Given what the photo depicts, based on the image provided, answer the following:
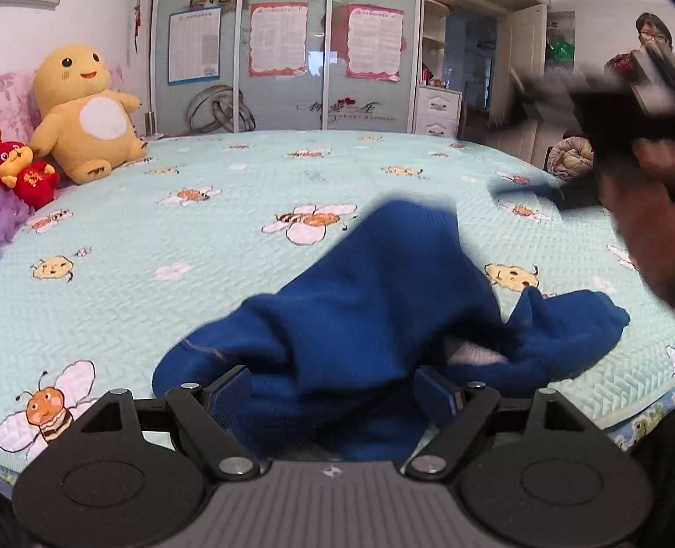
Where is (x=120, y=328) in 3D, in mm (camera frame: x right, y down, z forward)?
(-239, 57, 300)

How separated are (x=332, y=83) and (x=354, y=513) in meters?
2.59

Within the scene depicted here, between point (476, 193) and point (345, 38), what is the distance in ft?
6.50

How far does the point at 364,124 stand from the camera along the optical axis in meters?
2.37

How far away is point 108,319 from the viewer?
31.0 centimetres

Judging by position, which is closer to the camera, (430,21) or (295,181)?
(295,181)

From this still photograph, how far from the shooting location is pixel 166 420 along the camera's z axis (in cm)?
8.5

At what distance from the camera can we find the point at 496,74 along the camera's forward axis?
272.6 cm

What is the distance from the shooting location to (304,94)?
7.244 feet

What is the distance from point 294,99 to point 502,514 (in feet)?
8.51

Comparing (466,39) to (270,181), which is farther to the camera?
(466,39)

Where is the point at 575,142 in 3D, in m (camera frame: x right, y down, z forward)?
(1.402, -0.793, 1.436)

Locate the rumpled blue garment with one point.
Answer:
(363, 291)

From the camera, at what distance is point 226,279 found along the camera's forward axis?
39.3 centimetres

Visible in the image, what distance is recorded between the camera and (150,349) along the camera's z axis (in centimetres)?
28.0

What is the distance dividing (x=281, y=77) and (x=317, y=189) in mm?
1936

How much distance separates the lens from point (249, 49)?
195.2 cm

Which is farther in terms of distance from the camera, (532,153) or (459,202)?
(532,153)
